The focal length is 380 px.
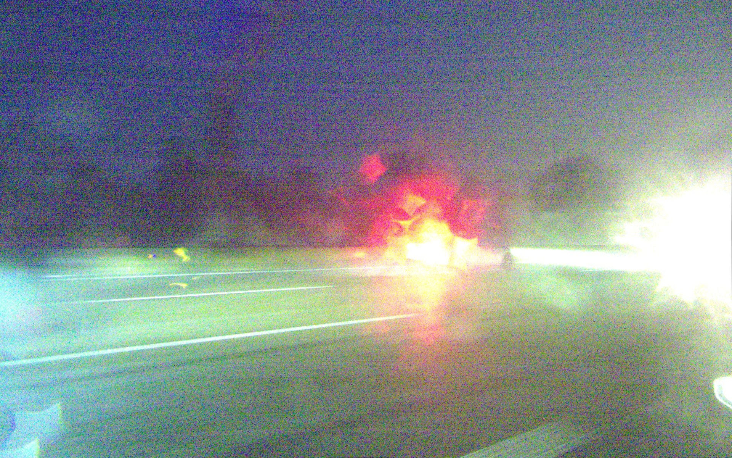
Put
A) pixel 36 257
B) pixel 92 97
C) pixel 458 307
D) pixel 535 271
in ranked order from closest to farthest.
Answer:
1. pixel 92 97
2. pixel 458 307
3. pixel 36 257
4. pixel 535 271

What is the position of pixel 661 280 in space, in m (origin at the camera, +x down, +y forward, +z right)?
(1.50, 12.05, 9.38)

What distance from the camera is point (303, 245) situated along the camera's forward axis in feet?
48.5

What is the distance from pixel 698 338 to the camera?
552 cm

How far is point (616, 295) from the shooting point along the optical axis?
362 inches

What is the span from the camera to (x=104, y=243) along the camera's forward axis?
546 inches

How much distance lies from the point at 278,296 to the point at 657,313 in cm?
754

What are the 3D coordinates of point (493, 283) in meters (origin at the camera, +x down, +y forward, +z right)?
(1.41, 10.55, 3.50)

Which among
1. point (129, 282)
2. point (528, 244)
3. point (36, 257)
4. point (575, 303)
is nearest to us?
point (575, 303)

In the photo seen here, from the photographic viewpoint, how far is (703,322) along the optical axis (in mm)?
6590

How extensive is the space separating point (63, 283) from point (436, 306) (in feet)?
29.3

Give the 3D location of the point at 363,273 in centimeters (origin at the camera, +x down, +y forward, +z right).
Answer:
(131, 1240, -19)

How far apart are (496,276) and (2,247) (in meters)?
14.4

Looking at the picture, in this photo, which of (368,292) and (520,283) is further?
(520,283)

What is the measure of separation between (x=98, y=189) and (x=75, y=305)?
47288 mm

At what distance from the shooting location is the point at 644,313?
7.11 meters

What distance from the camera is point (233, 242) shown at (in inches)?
563

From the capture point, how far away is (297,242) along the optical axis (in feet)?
58.0

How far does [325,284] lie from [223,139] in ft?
26.9

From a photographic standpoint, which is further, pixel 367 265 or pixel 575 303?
pixel 367 265

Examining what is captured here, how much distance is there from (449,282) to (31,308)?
30.3 ft

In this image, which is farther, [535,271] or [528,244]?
[528,244]

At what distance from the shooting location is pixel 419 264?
13222 millimetres
